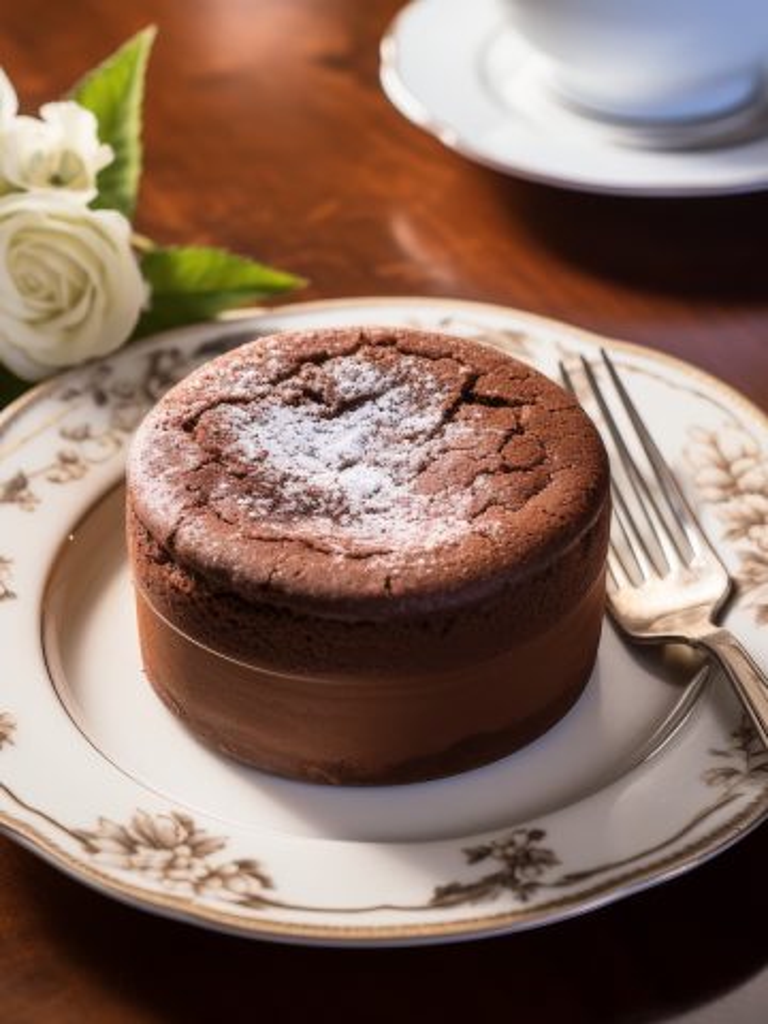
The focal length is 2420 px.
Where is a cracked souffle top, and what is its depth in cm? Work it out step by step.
Pixel: (363, 470)
Endpoints: (129, 474), (606, 470)
Span in the image = √((606 − 129)² + (474 − 470)²) = 477 px
True span ≈ 9.6 cm
Depth = focal length × true span / span in the image = 2420 × 9.6 / 477 = 48.7 cm
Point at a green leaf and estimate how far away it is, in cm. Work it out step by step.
Pixel: (118, 118)
Endpoints: (116, 208), (129, 39)
Span in the image = √((129 − 116)² + (208 − 39)²) = 169 px
True span ≈ 4.3 cm
Depth = focal length × true span / span in the image = 2420 × 4.3 / 169 = 61.6 cm
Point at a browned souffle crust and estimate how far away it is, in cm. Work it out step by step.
Pixel: (368, 551)
Endpoints: (129, 538), (602, 564)
Span in the image = √((602 − 129)² + (564 − 538)²) = 474 px
True span ≈ 9.4 cm
Depth = focal length × true span / span in the image = 2420 × 9.4 / 474 = 48.0 cm
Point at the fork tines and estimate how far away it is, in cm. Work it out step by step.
Pixel: (636, 483)
Endpoints: (583, 357), (668, 574)
Span in the image = √((668 − 583)² + (574 − 357)²) = 233 px
True span ≈ 5.2 cm
Depth = focal length × true span / span in the image = 2420 × 5.2 / 233 = 54.0 cm
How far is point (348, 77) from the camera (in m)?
0.747
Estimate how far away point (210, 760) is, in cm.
48.6
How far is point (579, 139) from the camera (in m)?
0.669
